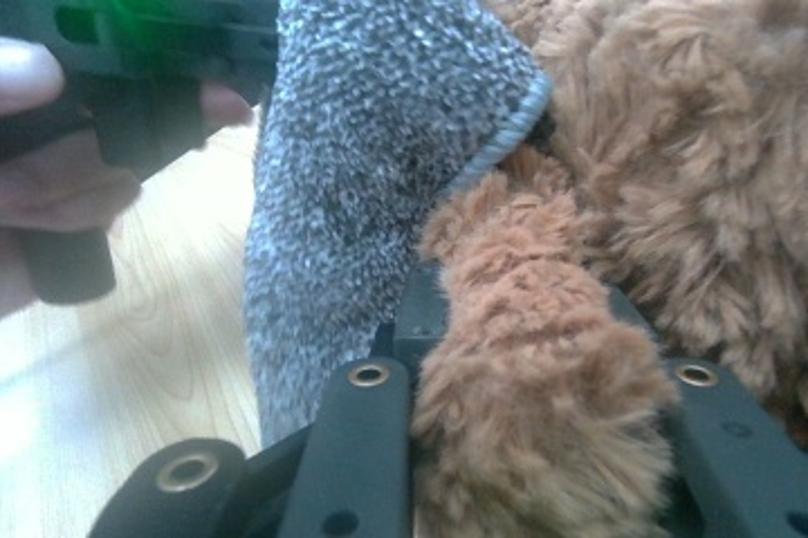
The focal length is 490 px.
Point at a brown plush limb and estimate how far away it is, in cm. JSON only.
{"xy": [526, 427], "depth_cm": 6.5}
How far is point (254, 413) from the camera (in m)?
0.19
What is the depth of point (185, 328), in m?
0.24
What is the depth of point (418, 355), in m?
0.08
